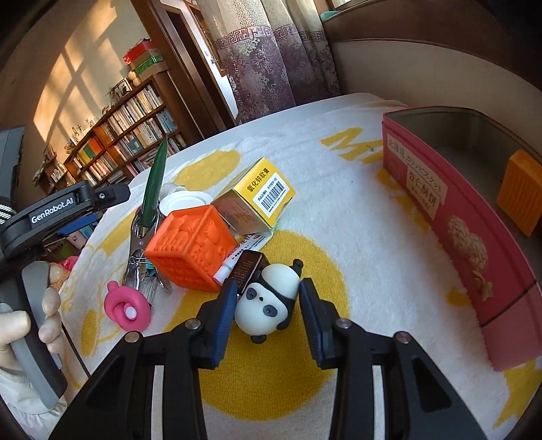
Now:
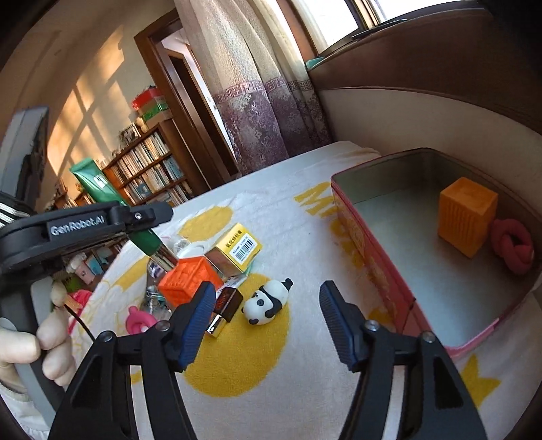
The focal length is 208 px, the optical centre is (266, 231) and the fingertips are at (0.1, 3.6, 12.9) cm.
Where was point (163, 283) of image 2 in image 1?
[152, 247]
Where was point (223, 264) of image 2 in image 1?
[239, 216]
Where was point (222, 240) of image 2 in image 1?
[240, 182]
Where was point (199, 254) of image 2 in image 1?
[202, 203]
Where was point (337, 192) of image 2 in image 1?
[397, 132]
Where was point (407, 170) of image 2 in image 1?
[451, 127]
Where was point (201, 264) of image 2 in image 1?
[207, 217]
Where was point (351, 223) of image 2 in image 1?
[420, 171]
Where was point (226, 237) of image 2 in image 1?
[247, 178]
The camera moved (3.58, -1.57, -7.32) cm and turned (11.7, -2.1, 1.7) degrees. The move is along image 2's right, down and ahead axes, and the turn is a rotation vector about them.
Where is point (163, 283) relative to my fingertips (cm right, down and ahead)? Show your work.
Match in image 1: (152, 247)
Lens distortion: too large to triangulate
Estimated depth ~ 22.2 cm
Right of the camera ~ -12.2 cm
Down from the camera ~ 6.2 cm
Offset = (right, down, depth) - fingertips = (-12.2, 6.2, 22.2) - (0.1, 3.6, 12.9) = (-12.3, 2.6, 9.3) cm
Between the fingers? no
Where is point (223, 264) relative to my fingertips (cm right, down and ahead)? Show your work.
Match in image 1: (239, 216)
Lens distortion: small
Without the rotation = (239, 216) rotated by (-11.7, 2.1, -1.7) degrees = (247, 259)
Disparity in x = 247 - 223 = 24 px
Pixels from centre = 247 - 266 = -19 px
Depth = (focal length * move right - pixels from centre * move ahead) / disparity = (208 * 3.58 - (-19) * (-7.32)) / 24 = (744.64 - 139.08) / 24 = 605.56 / 24 = 25.2 cm
Right of the camera = (x - centre x) * depth / focal length = (223 - 266) * 25.2 / 208 = -5.2 cm
Down from the camera = (y - centre y) * depth / focal length = (264 - 231) * 25.2 / 208 = 4.0 cm
Offset = (right, down, depth) - fingertips = (-5.2, 4.0, 25.2) - (0.1, 3.6, 12.9) = (-5.3, 0.4, 12.3) cm
Between the fingers? no
